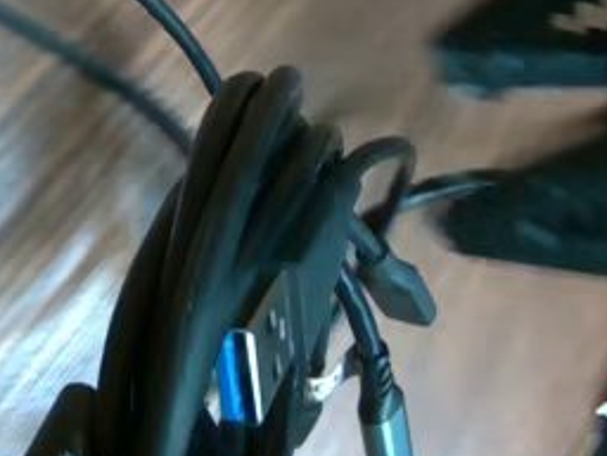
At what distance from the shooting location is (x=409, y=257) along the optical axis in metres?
0.251

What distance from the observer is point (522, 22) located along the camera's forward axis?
16.3 cm

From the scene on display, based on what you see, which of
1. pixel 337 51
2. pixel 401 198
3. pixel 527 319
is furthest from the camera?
pixel 527 319

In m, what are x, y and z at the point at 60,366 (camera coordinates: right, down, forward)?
(-0.055, 0.032, 0.171)

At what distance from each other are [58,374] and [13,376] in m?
0.011

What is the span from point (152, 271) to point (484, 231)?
0.071m

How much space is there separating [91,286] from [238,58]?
0.214 ft

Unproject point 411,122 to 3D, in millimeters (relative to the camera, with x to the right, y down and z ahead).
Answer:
(31, -32, 238)

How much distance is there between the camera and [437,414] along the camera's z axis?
0.280 m

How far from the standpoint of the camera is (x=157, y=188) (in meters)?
0.179

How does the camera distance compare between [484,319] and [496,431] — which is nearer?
[484,319]

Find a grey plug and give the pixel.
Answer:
(382,426)

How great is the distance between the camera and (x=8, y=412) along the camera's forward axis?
0.165m

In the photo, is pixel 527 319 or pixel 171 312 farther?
pixel 527 319

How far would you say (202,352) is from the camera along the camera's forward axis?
0.279 ft

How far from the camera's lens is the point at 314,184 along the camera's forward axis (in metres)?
0.114

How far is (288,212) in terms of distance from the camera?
105mm

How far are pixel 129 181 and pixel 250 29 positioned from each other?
0.160 ft
